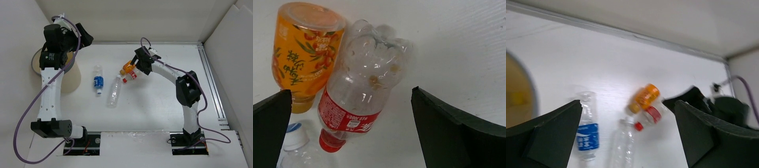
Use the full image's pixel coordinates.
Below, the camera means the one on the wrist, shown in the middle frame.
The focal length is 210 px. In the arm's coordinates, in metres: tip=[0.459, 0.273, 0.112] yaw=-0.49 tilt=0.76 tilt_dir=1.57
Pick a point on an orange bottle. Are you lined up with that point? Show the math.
Orange bottle: pixel (302, 56)
Where the gripper would land, going straight down: (366, 82)
Gap right in the picture ≈ -0.055 m
Gap up in the picture ≈ 0.020 m
Picture right, in the arm's axes = (cos(yaw), sin(yaw)) = (cos(-0.49), sin(-0.49)) = (0.882, -0.471)
Picture up, in the arm's axes = (-sin(yaw), cos(yaw)) = (0.471, 0.882)
Move = gap right · picture right + gap up · picture up = -0.055 · (0.882, -0.471) + 0.020 · (0.471, 0.882) = (-0.039, 0.044) m
New position = tip + move = (0.459, 0.273) + (-0.039, 0.044) = (0.420, 0.317) m
Distance to move = √((-0.039)² + 0.044²) = 0.059 m
Lined up (within 0.02 m)? 0.059 ≥ 0.02, so no
